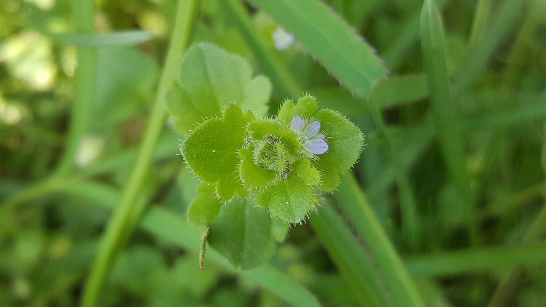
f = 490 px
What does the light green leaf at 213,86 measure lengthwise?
~1.9 centimeters
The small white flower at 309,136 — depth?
~8.0 centimeters
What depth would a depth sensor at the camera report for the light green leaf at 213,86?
~9.4 centimeters
